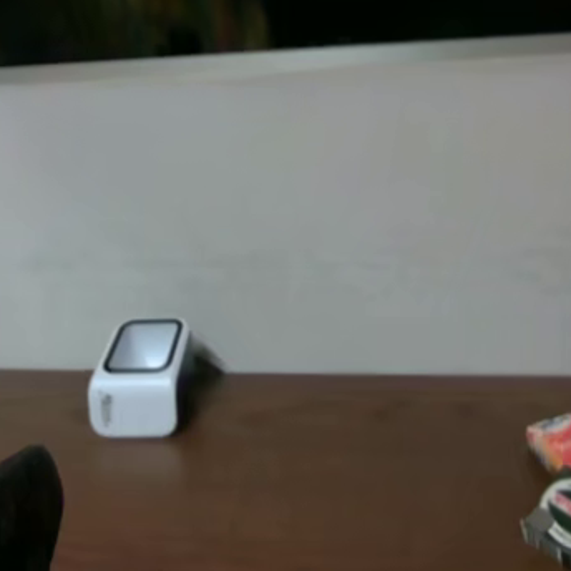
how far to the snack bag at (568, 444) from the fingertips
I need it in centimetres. 42.6 centimetres
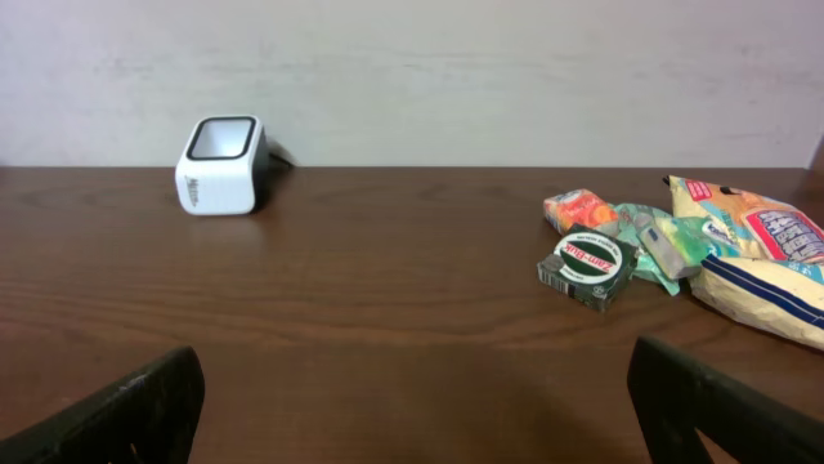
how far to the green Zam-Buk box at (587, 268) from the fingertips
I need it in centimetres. 30.4 centimetres
